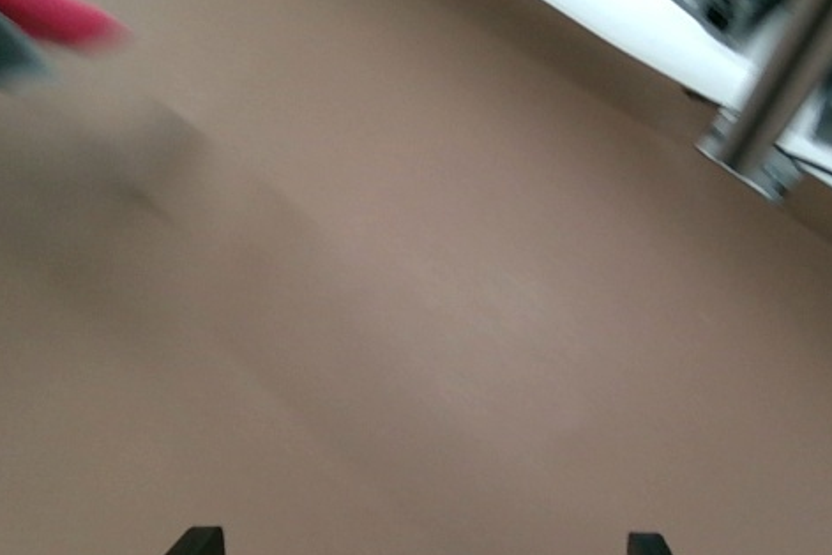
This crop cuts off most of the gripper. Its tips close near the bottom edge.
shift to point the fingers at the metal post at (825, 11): 22.0 cm right, 20.0 cm up
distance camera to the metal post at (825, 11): 40.2 cm
